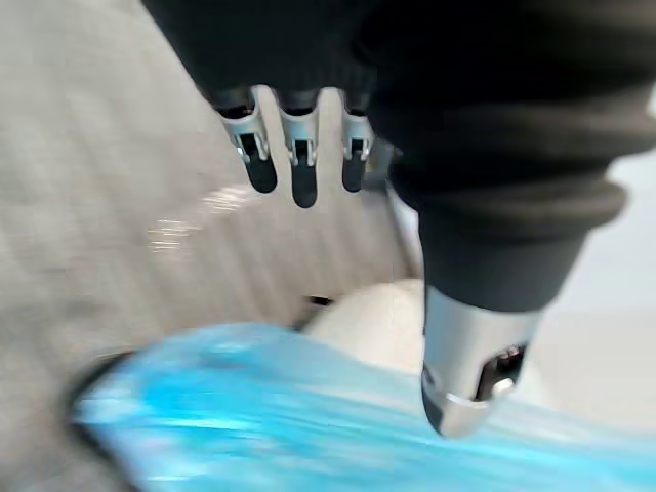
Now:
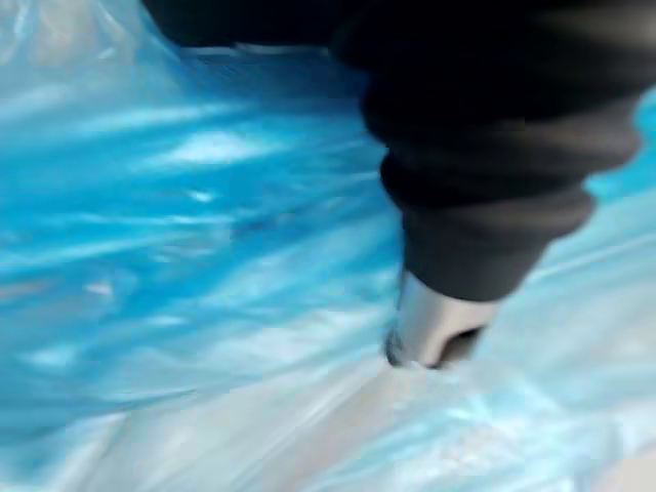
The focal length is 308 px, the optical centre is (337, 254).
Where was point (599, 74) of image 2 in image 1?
on the gripper
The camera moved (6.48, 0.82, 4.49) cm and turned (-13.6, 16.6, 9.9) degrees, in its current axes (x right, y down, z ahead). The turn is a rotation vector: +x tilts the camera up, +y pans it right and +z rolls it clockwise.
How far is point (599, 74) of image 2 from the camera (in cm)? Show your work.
Same point in image 1: it moves with the camera, so can't triangulate
Estimated depth ≈ 10.2 cm
